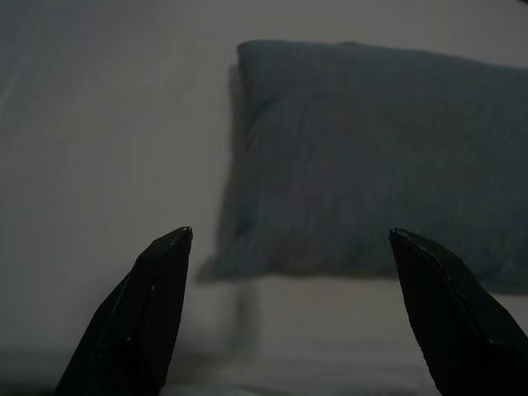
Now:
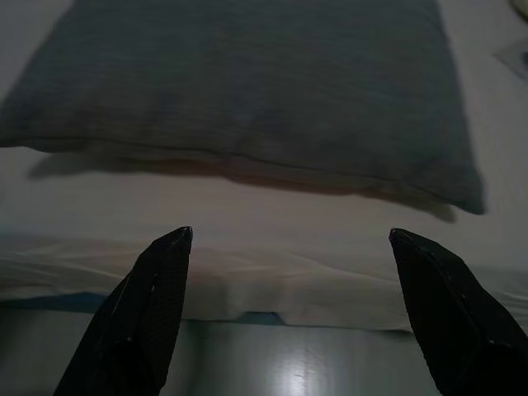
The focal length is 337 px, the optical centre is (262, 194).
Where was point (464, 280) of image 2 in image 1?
on the gripper
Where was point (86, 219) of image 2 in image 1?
[284, 339]
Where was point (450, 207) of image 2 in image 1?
out of view
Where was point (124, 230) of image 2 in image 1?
[333, 353]
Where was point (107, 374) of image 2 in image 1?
on the gripper
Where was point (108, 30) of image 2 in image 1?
[366, 148]
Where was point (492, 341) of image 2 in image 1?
on the gripper
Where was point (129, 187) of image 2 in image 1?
[325, 299]
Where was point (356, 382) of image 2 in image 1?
out of view
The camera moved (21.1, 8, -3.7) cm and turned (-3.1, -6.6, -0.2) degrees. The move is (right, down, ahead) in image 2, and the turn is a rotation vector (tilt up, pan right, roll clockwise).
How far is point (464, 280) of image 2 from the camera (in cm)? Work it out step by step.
In image 1: it moves with the camera, so can't triangulate
Depth ~ 7.9 cm
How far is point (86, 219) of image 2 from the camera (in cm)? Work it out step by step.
In image 1: (284, 339)
Lens distortion: small
Corrected for the turn = (284, 339) rotated by (3.1, 6.6, 0.2) degrees = (322, 320)
Parallax in x = 322 - 86 = 236 px
Pixels from centre = 322 - 262 = 60 px
Depth = (focal length * move right - pixels from centre * move ahead) / parallax = (337 * 21.1 - 60 * (-3.7)) / 236 = (7110.7 - (-222)) / 236 = 7332.7 / 236 = 31.1 cm
